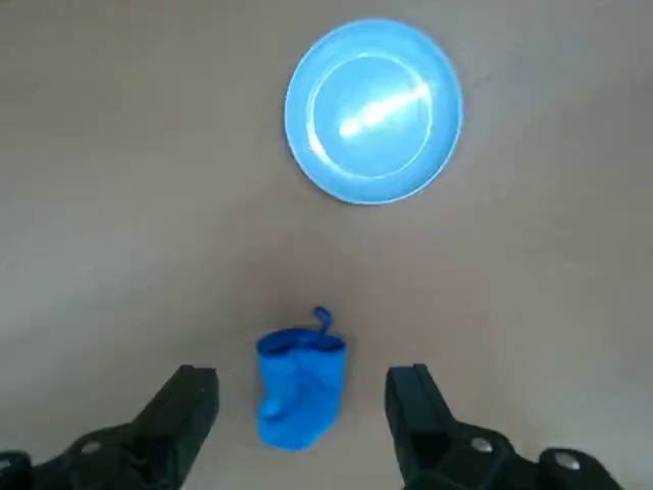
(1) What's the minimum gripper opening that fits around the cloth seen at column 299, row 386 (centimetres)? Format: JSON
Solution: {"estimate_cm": 11}
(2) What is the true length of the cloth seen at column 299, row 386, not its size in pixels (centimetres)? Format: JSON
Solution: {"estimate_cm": 17}
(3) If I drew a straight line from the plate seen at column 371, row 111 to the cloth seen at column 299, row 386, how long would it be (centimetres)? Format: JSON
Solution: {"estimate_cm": 34}
